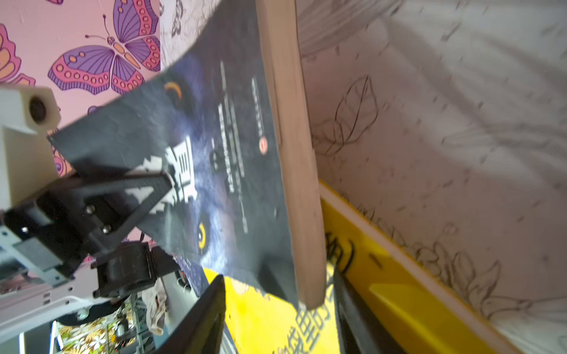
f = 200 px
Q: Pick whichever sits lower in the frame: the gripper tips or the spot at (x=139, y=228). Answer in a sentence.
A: The gripper tips are lower in the frame.
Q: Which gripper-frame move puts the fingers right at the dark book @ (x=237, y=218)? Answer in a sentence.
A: 21 mm to the left, 17 mm up and 27 mm forward to get there.
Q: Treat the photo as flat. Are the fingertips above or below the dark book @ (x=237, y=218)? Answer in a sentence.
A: The fingertips appear below the dark book @ (x=237, y=218) in the photo.
